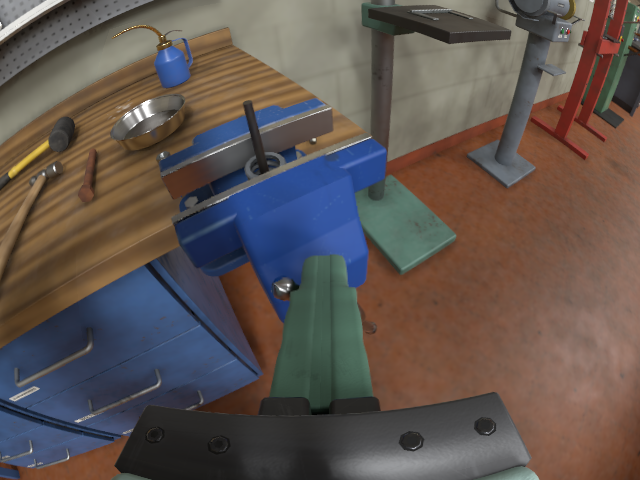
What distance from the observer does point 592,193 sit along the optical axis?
58.44 inches

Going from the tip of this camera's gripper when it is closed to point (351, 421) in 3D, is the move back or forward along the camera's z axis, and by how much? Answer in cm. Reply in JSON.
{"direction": "back", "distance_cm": 11.3}

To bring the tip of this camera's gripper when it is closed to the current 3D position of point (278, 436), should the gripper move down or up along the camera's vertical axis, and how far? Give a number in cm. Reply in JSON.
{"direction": "down", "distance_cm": 2.2}

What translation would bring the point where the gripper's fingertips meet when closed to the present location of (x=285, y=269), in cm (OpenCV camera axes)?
(-2.4, 0.2, 2.3)

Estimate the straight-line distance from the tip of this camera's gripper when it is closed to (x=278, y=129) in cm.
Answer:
12.0

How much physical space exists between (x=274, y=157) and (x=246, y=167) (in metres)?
0.022

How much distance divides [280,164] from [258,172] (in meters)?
0.026

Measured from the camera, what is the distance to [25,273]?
1.041 feet

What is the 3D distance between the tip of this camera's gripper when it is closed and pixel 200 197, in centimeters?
23.9

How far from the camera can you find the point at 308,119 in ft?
0.762

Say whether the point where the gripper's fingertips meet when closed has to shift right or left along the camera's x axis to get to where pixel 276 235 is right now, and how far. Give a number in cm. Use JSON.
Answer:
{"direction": "left", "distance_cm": 2.8}

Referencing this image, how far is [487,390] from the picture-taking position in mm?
938

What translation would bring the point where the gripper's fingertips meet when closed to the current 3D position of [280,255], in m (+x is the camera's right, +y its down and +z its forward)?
(-0.026, -0.007, 0.018)

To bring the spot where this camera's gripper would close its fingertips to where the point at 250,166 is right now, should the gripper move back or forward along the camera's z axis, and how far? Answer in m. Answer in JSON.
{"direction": "forward", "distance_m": 0.046}

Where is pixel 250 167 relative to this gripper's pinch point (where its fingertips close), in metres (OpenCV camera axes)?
(-0.052, -0.067, 0.046)

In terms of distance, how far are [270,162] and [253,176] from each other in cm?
2.5

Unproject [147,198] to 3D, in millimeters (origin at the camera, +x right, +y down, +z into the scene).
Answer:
(-236, -57, 379)

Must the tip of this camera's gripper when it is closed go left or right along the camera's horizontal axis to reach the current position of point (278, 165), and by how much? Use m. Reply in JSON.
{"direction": "left", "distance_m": 0.033}

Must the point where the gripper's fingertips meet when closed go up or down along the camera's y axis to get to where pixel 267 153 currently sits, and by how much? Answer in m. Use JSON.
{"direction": "up", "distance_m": 0.079}

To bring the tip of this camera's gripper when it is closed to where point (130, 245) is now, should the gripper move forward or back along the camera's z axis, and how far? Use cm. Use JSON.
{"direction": "forward", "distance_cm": 16.2}
